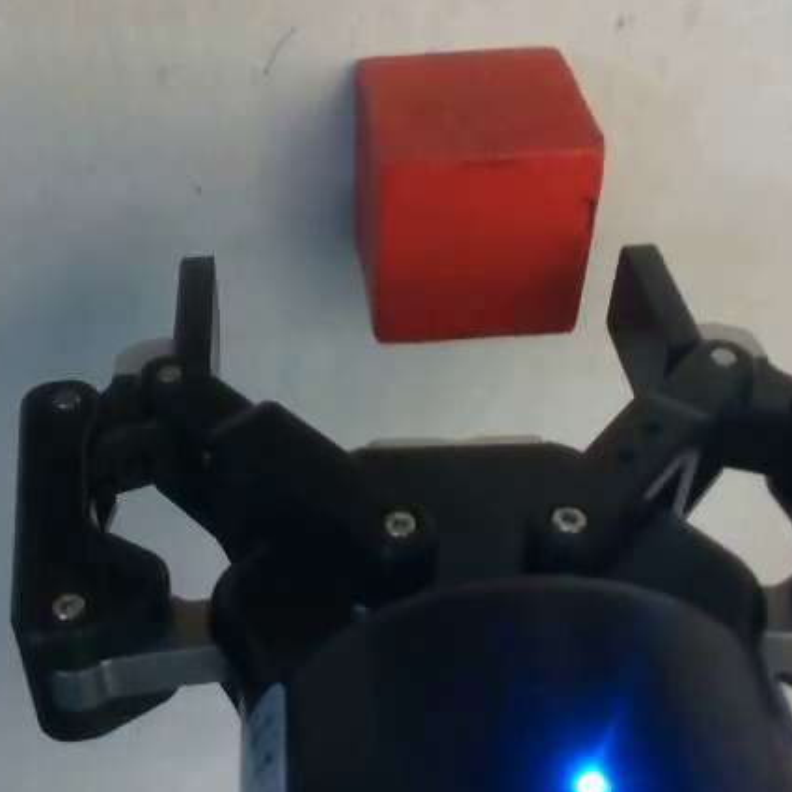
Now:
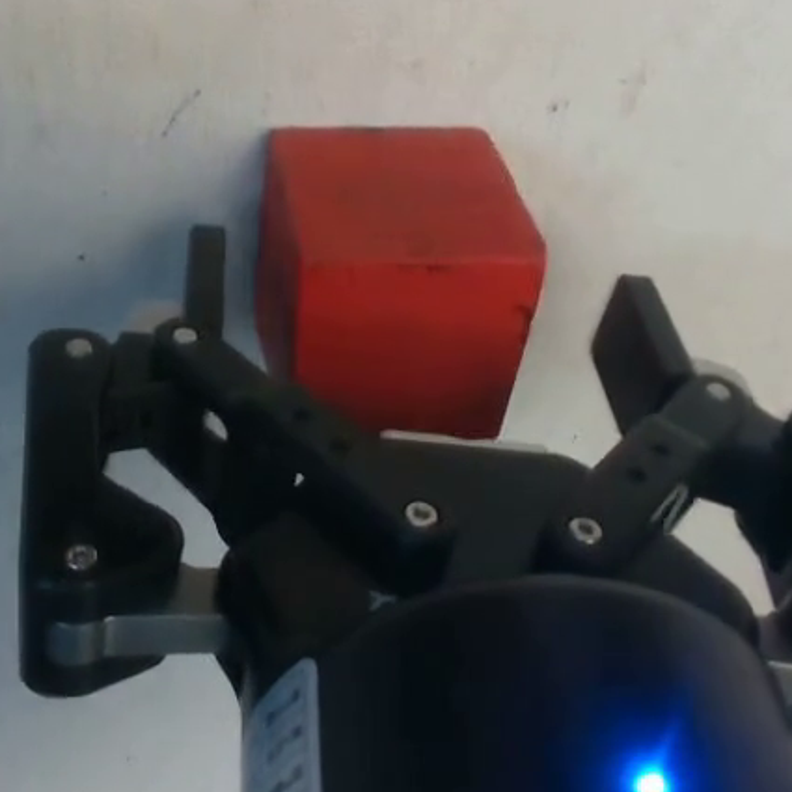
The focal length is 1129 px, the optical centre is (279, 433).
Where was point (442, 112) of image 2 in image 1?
[516, 35]
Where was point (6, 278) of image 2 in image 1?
[137, 210]
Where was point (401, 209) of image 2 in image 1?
[474, 117]
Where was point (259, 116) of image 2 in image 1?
[349, 48]
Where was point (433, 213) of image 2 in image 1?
[503, 119]
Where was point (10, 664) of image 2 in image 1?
hidden
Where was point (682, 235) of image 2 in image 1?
[757, 142]
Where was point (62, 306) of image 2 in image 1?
[185, 234]
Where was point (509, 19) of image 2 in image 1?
out of view
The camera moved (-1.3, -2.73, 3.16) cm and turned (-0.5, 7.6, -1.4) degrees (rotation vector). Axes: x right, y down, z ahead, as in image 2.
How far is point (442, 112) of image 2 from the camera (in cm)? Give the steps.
Match in image 1: (516, 35)
Lens distortion: small
Corrected for the turn = (516, 35) rotated by (0.5, -7.6, 1.4) degrees = (373, 36)
Shift in y = 36 - 112 = -76 px
Pixels from centre = 36 - 433 = -397 px
Depth = (focal length × move down - pixels from centre × move ahead) / shift = (1129 × (-2.73) - (-397) × 3.16) / (-76) = (-3082.17 - (-1254.52)) / (-76) = -1827.65 / (-76) = 24.0 cm
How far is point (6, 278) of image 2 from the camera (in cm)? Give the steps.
Match in image 1: (137, 210)
Lens distortion: small
Corrected for the turn = (137, 210) rotated by (0.5, -7.6, 1.4) degrees = (-13, 188)
Shift in y = 188 - 278 = -90 px
Pixels from centre = 188 - 433 = -245 px
Depth = (focal length × move down - pixels from centre × move ahead) / shift = (1129 × (-2.73) - (-245) × 3.16) / (-90) = (-3082.17 - (-774.2)) / (-90) = -2307.97 / (-90) = 25.6 cm
